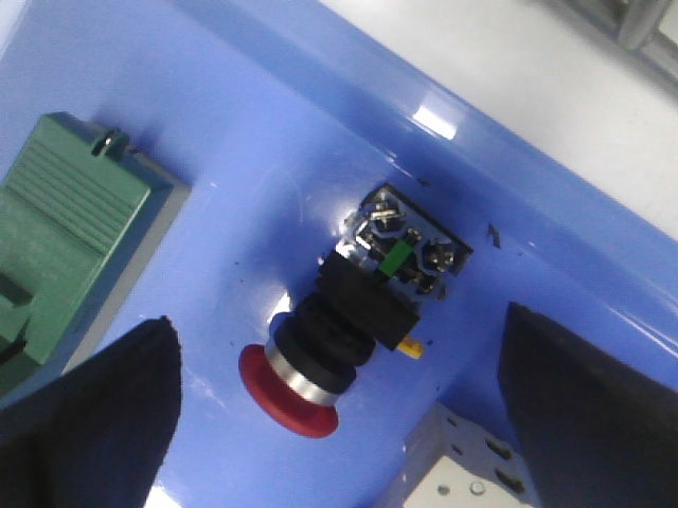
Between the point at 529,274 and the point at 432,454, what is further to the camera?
the point at 529,274

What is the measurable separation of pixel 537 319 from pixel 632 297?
0.080 metres

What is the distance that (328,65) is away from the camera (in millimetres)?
156

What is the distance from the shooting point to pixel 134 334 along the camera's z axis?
0.097 m

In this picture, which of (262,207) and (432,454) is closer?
(432,454)

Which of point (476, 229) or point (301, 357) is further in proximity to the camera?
point (476, 229)

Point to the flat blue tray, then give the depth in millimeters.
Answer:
[265,137], 186 millimeters

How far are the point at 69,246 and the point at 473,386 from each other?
0.468 feet

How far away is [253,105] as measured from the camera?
0.186 m

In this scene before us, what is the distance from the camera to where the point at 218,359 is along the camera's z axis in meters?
0.196

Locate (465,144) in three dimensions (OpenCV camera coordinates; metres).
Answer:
(0.037, -0.025, 0.152)

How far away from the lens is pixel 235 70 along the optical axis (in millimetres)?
186

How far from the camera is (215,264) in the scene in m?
0.193

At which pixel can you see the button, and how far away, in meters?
(340, 339), 0.158 meters

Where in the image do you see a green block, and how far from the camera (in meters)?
(63, 232), 0.166 meters

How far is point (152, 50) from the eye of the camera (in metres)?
0.189

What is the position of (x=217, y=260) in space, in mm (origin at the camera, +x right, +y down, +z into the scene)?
(-45, 11, 193)

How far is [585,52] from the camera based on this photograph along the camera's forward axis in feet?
0.570

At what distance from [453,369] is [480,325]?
1.8cm

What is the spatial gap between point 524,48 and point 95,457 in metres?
0.169

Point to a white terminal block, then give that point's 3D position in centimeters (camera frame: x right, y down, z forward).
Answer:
[456, 477], at (3.3, 7.0, 14.8)
